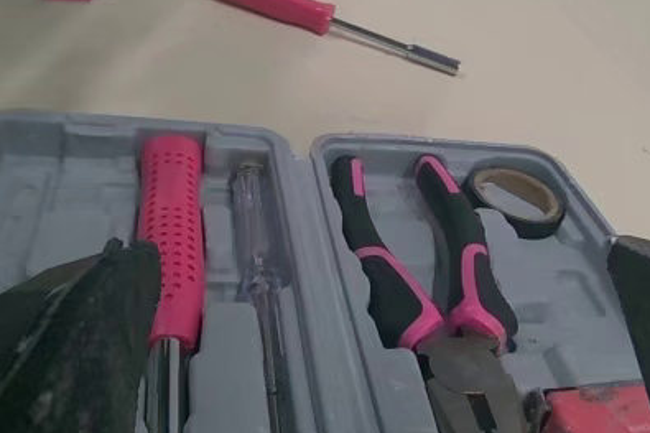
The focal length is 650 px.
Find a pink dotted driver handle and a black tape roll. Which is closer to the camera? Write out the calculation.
Pink dotted driver handle: at (171, 157), depth ≈ 25.0 cm
Black tape roll: at (515, 181), depth ≈ 30.2 cm
Depths: 25.0 < 30.2
Closer: pink dotted driver handle
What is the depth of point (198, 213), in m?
0.232
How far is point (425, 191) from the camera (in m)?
0.281
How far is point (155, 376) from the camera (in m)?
0.178
